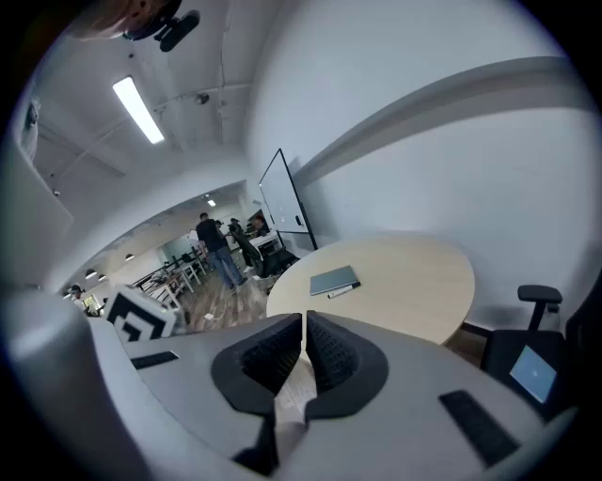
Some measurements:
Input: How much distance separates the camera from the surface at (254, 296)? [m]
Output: 2.384m.
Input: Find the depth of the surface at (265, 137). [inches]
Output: 70.9in.
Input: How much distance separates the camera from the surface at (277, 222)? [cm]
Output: 234.1cm.
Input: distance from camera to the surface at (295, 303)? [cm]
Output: 59.2cm.
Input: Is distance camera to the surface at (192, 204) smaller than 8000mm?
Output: Yep.
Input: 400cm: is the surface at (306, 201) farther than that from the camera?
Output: Nope.
